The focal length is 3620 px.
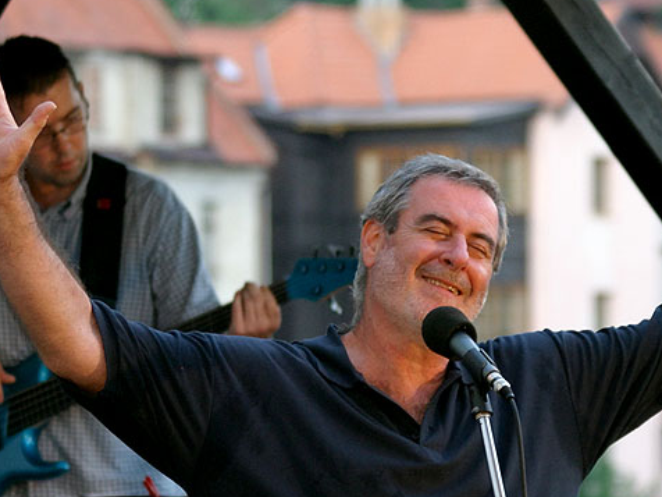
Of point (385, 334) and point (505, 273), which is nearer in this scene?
point (385, 334)

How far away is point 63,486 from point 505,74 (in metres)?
67.4

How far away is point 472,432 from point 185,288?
2414 millimetres

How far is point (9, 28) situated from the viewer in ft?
205

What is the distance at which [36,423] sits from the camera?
27.2 ft

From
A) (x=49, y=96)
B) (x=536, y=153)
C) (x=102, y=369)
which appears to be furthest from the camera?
(x=536, y=153)

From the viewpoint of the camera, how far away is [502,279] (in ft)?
251

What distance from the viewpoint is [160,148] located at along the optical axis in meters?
69.4

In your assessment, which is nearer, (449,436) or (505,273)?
(449,436)

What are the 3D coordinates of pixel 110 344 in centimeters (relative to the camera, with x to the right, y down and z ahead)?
(-34, 15, 566)

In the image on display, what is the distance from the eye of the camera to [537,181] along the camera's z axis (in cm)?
7434

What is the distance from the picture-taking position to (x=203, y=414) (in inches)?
233

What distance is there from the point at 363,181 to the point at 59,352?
227 feet

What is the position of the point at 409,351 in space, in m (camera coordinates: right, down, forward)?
(0.13, 0.17, 6.15)

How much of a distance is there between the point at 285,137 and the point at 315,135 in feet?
4.19

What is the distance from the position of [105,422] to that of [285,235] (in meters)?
69.0

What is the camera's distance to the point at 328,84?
77.6 metres

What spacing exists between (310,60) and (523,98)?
6261 mm

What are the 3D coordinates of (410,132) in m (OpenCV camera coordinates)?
(1.67, -2.42, 75.83)

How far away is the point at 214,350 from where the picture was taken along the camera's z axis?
603 centimetres

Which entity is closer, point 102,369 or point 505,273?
point 102,369

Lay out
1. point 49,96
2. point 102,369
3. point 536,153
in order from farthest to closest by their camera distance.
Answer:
point 536,153 → point 49,96 → point 102,369

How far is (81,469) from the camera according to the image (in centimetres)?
832
